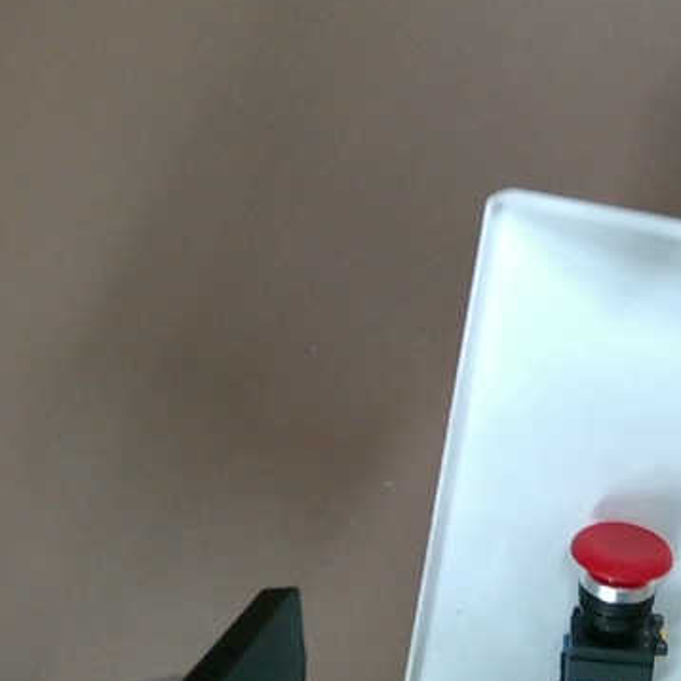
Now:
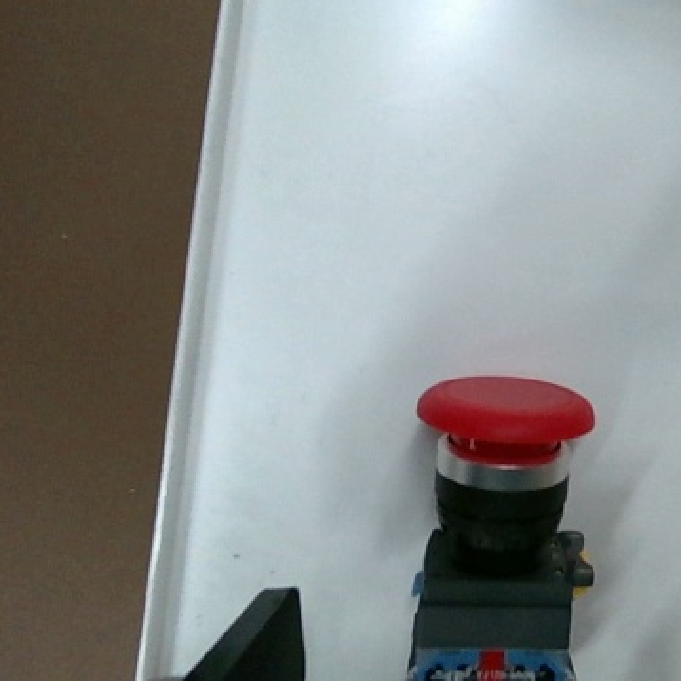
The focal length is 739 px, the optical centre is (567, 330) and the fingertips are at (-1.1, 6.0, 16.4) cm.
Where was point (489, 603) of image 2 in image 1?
[606, 660]
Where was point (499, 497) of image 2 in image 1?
[615, 606]
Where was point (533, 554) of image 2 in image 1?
[633, 635]
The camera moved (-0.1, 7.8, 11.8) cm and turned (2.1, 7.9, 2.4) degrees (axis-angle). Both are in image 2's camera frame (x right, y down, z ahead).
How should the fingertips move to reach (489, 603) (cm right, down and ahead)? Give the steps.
Same point in image 1: (606, 660)
Lens distortion: small
With the camera's turn undone = (606, 660) rotated by (-2.1, -7.9, -2.4) degrees = (518, 694)
Disparity in y = 694 - 603 = 91 px
Pixels from centre = 694 - 330 = 364 px
Depth = (focal length * move down - pixels from centre * move ahead) / disparity = (739 * 7.8 - 364 * 11.8) / 91 = (5764.2 - 4295.2) / 91 = 1469 / 91 = 16.1 cm
Right of the camera = (x - centre x) * depth / focal length = (489 - 567) * 16.1 / 739 = -1.7 cm
Down from the camera = (y - centre y) * depth / focal length = (603 - 330) * 16.1 / 739 = 5.9 cm
Offset = (right, down, depth) - fingertips = (-1.7, 5.9, 16.1) - (-1.1, 6.0, 16.4) = (-0.6, -0.1, -0.3) cm
Between the fingers? yes
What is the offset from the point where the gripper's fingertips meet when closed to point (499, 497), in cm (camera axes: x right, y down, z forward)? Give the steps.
Same point in image 1: (615, 606)
Lens distortion: small
With the camera's turn undone = (615, 606) rotated by (-2.1, -7.9, -2.4) degrees = (525, 637)
Disparity in y = 637 - 497 = 140 px
Pixels from centre = 637 - 330 = 307 px
Depth = (focal length * move down - pixels from centre * move ahead) / disparity = (739 * 7.8 - 307 * 11.8) / 140 = (5764.2 - 3622.6) / 140 = 2141.6 / 140 = 15.3 cm
Right of the camera = (x - centre x) * depth / focal length = (499 - 567) * 15.3 / 739 = -1.4 cm
Down from the camera = (y - centre y) * depth / focal length = (497 - 330) * 15.3 / 739 = 3.5 cm
Offset = (right, down, depth) - fingertips = (-1.4, 3.5, 15.3) - (-1.1, 6.0, 16.4) = (-0.3, -2.5, -1.1) cm
Between the fingers? no
